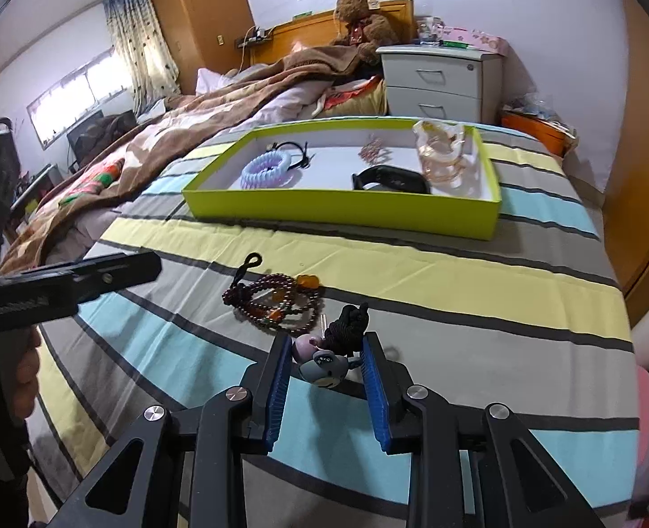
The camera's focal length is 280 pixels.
Pixel (173, 324): less than 100 mm from camera? No.
Estimate, in the real 3D scene, the distance from pixel (303, 53) to pixel (167, 259). A rough figure will do. 1196 mm.
Is pixel (411, 222) in front of pixel (167, 259), as seen from the camera? Yes.
Pixel (134, 88) nearer to the lens than pixel (544, 333)? No.
